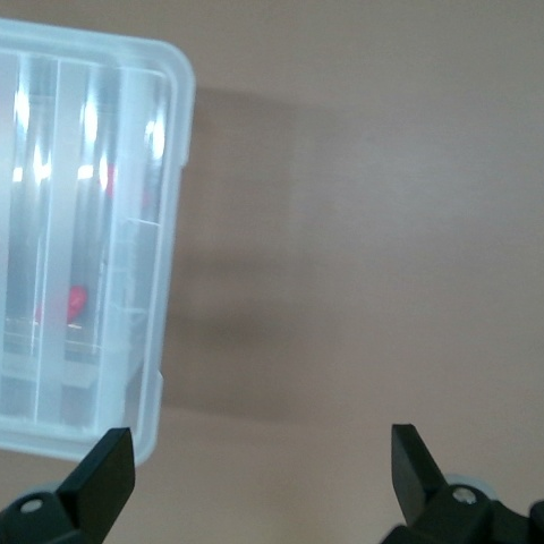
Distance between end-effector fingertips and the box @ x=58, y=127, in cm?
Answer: 34.9
